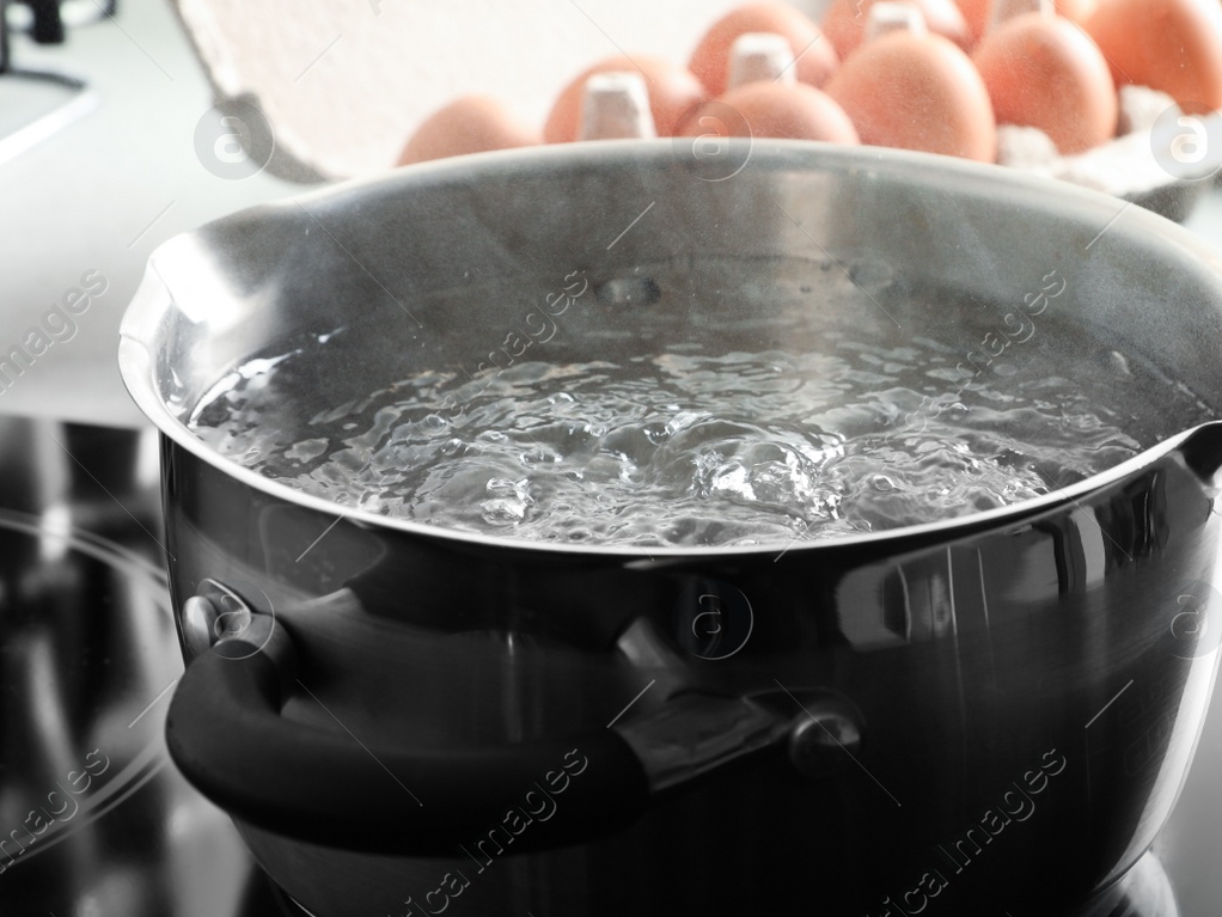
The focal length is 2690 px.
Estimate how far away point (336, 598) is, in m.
0.464
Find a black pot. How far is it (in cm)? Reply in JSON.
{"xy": [696, 668], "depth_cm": 46.1}
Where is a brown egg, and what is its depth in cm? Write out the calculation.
Position in the image: (916, 97)
Opposite edges: (842, 63), (996, 130)
Size in pixels = √((996 - 842)² + (130 - 63)²) = 168 px
True size ≈ 4.1 cm
Depth = focal length · true size / size in pixels = 2690 · 4.1 / 168 = 65.6 cm
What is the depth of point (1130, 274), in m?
0.523
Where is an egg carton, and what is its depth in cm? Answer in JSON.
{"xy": [1167, 148], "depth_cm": 72.3}
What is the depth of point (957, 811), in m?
0.477
